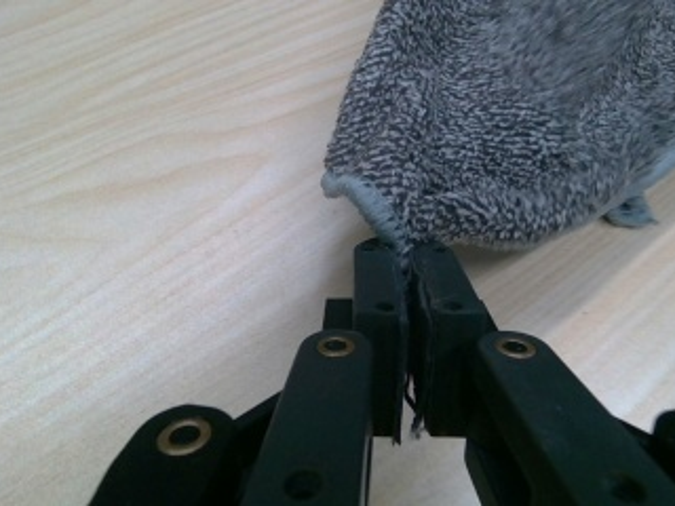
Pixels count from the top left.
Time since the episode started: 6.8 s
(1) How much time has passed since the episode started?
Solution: 6.8 seconds have passed since the episode started.
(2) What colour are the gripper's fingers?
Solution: Black
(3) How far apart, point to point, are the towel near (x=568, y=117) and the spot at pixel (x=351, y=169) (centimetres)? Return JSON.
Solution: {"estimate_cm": 8.2}
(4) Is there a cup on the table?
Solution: No, there isn't
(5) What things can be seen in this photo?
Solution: A grey cloth, a black gripper and a light wood-grain surface are in view.
